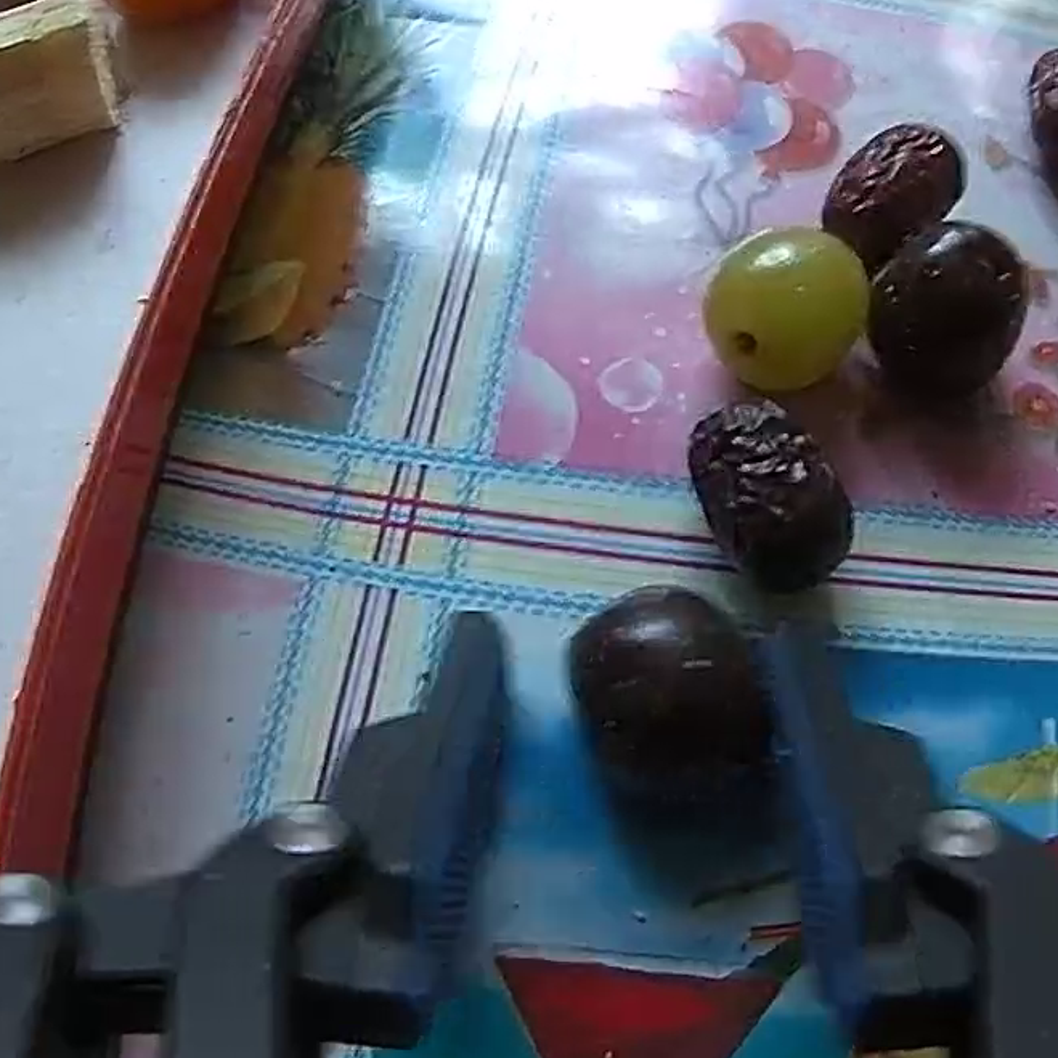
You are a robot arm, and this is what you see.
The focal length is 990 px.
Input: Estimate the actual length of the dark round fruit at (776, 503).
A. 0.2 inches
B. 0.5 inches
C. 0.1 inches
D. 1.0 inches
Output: D.
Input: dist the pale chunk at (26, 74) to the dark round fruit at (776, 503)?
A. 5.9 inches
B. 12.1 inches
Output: A.
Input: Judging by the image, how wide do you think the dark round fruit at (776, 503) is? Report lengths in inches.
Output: 0.7 inches
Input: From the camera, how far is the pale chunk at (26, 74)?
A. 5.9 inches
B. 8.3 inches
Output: A.
